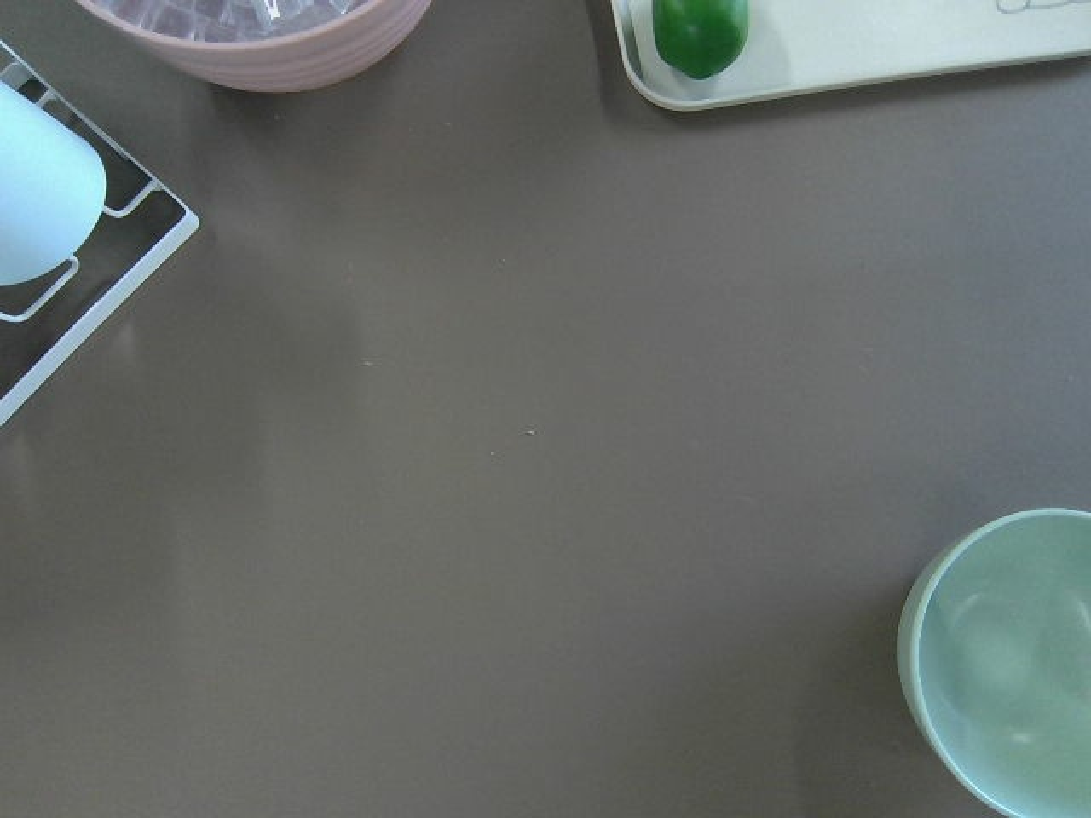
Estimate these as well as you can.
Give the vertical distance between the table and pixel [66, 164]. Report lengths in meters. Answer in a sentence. Its height is 0.097 m.
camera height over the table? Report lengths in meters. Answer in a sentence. The camera is at 0.402 m.
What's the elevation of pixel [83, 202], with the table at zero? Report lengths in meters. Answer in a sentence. It's 0.088 m up.
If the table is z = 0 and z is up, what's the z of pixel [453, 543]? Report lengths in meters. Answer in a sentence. It's 0.000 m up.
